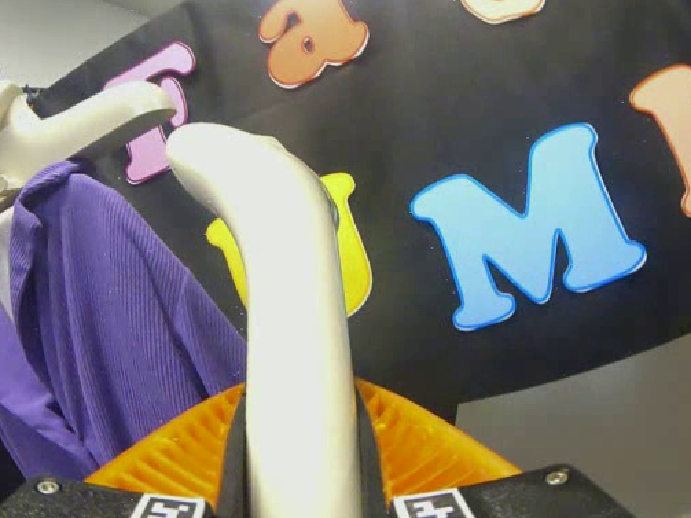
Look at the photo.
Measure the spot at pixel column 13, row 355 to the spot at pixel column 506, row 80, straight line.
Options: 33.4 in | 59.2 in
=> 33.4 in
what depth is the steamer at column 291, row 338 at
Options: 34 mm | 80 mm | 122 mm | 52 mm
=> 122 mm
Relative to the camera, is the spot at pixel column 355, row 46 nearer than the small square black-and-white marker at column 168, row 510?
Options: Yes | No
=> No
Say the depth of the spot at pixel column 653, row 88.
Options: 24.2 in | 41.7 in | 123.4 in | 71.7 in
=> 24.2 in
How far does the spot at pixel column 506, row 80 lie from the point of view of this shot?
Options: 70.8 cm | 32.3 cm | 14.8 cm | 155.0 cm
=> 70.8 cm
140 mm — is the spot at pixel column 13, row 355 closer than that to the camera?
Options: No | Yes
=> No
